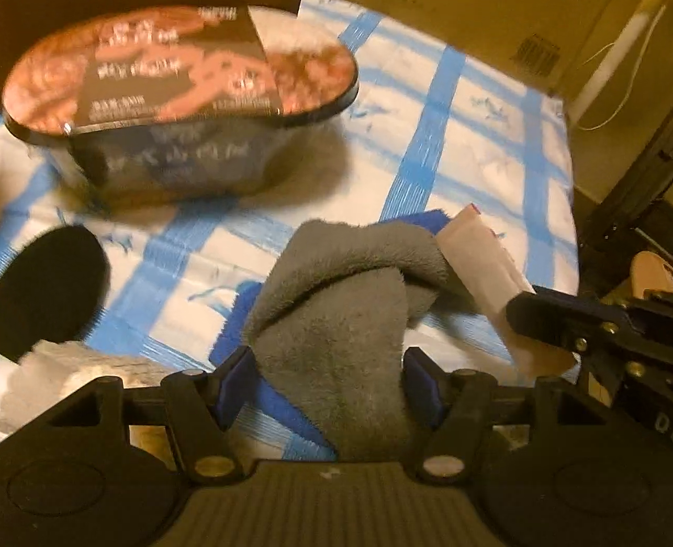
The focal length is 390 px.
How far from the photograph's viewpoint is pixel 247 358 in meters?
0.131

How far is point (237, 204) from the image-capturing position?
23.7cm

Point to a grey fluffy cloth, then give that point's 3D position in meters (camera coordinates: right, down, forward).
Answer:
(339, 304), at (0.001, 0.013, 0.159)

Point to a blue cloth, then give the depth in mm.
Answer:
[282,405], 179 mm

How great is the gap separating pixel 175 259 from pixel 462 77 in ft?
1.246

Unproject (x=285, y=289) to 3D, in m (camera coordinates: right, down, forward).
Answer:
(-0.022, 0.007, 0.167)

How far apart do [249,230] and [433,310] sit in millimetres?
122

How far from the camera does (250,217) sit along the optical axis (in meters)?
0.236

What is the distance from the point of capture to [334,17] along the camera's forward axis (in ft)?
1.319

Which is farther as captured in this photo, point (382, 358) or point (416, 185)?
point (416, 185)

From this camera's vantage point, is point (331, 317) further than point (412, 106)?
No

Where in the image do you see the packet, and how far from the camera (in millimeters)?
(491,284), 164 millimeters

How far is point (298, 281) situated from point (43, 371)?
0.380ft

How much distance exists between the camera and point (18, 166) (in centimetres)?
20.5

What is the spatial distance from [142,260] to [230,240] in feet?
0.175

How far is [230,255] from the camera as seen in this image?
21.9 cm

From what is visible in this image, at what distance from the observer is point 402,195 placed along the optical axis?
278 millimetres

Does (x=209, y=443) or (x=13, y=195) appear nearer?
(x=209, y=443)

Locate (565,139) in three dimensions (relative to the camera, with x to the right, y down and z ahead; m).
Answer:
(0.293, -0.168, 0.414)

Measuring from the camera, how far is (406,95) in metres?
0.347
